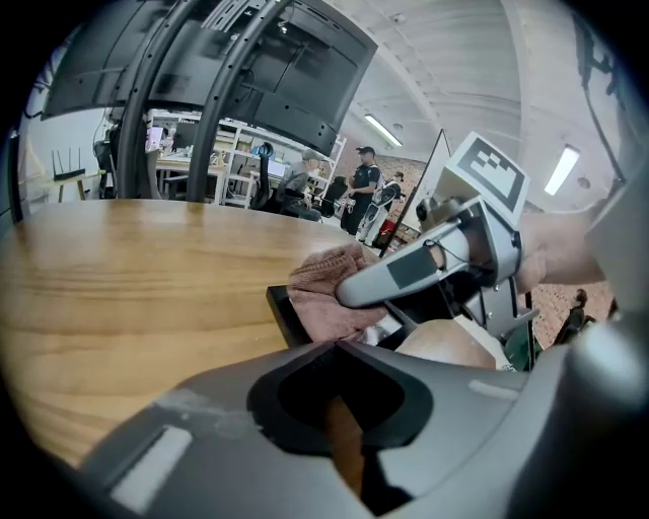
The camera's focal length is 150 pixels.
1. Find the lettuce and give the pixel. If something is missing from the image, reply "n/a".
n/a
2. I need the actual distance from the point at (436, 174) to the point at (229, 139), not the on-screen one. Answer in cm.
290.0
